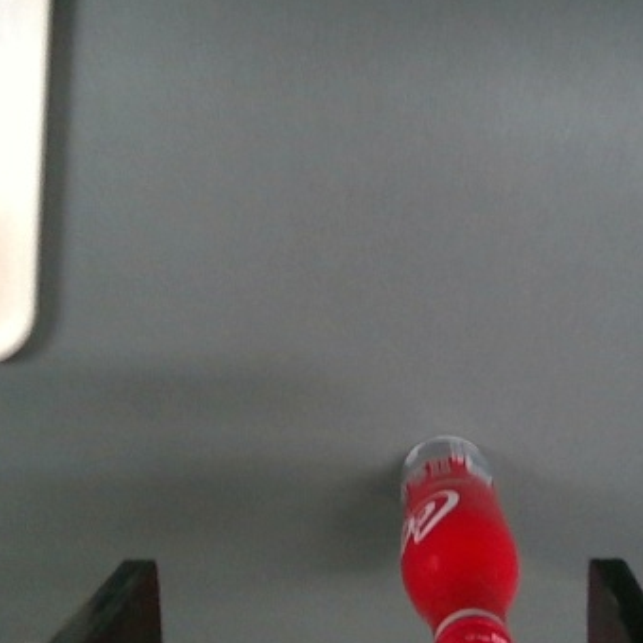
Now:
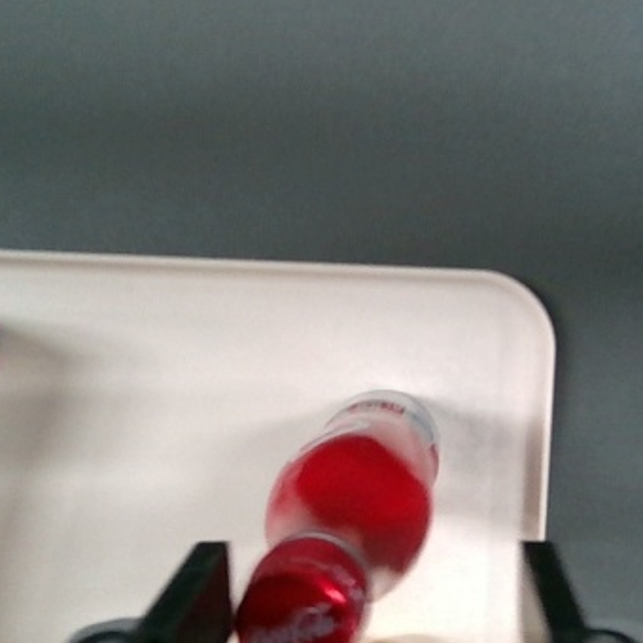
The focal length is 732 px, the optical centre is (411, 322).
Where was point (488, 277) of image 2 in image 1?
out of view
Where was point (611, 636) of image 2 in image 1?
on the gripper
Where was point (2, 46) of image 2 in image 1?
out of view
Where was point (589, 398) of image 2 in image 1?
out of view
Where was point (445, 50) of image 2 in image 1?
out of view
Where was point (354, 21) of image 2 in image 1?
out of view
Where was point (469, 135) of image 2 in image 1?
out of view
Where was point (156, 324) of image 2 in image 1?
out of view
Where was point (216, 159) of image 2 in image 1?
out of view
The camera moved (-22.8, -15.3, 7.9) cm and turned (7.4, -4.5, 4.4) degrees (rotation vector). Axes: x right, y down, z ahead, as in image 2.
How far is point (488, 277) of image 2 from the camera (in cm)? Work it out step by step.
Same point in image 1: out of view, so can't triangulate
Estimated depth ≈ 32.8 cm
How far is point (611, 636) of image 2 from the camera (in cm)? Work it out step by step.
Same point in image 1: it moves with the camera, so can't triangulate
Estimated depth ≈ 10.2 cm
